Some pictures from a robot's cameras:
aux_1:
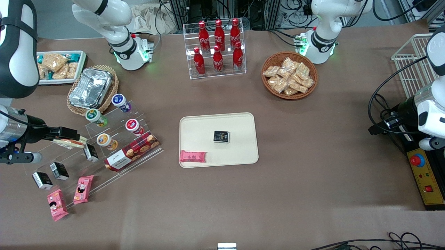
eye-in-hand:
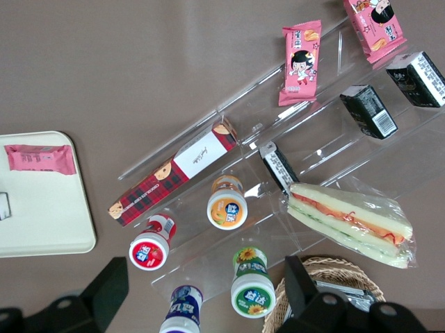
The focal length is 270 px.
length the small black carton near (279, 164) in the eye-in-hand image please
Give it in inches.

Looks like 2.6 in.

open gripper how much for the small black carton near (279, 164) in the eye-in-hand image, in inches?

Just about 1.1 in.

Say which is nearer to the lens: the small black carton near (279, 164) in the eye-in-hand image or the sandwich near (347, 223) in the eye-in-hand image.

It looks like the sandwich is nearer.

